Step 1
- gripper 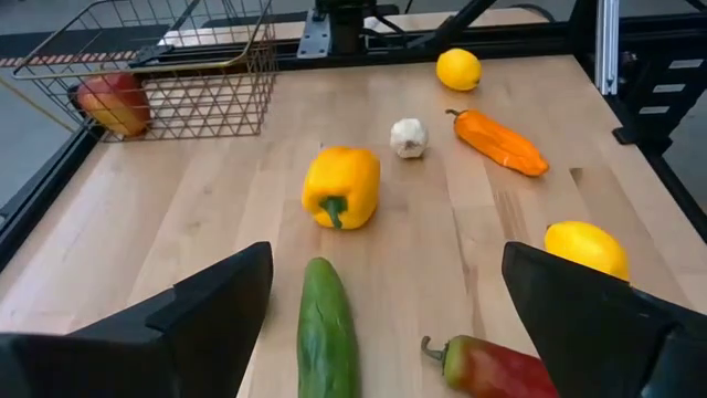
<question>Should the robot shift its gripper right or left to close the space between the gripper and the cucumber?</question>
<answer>Left.</answer>
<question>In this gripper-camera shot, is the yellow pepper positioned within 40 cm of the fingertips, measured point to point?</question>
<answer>Yes.</answer>
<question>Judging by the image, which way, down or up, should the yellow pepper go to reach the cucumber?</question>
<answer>Down.</answer>
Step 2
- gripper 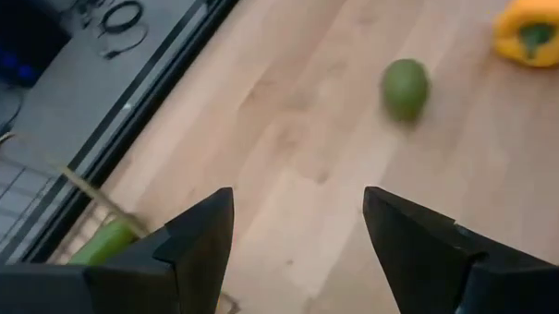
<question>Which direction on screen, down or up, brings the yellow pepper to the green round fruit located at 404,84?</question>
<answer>Down.</answer>
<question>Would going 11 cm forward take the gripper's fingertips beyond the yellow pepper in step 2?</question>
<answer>No.</answer>
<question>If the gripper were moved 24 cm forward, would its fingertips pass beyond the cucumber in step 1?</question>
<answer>Yes.</answer>
